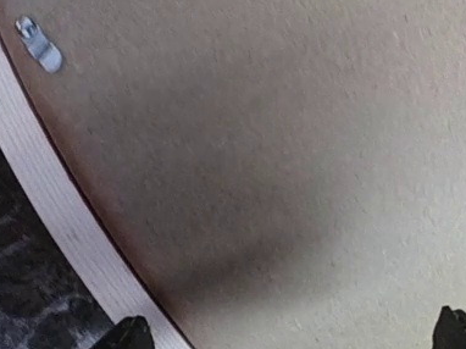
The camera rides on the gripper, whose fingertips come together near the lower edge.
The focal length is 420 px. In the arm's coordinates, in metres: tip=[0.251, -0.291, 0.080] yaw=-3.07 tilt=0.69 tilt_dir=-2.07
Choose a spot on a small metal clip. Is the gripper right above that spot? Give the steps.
Small metal clip: pixel (39, 45)
Spot straight below the gripper: (239, 295)
Offset right in the image ≈ -0.069 m
Offset up in the image ≈ 0.083 m
Image right, in the arm's axes = (cos(yaw), sin(yaw)) = (cos(-3.07), sin(-3.07)) = (-0.997, -0.072)
Image up, in the arm's axes = (-sin(yaw), cos(yaw)) = (0.072, -0.997)
Move = offset right · image right + offset up · image up = -0.069 · (-0.997, -0.072) + 0.083 · (0.072, -0.997) = (0.075, -0.078) m
Target = tip + move = (0.251, -0.291) + (0.075, -0.078) = (0.326, -0.369) m
Distance to move = √(0.075² + (-0.078)²) = 0.108 m
Lined up (within 0.02 m)? 0.108 ≥ 0.02, so no
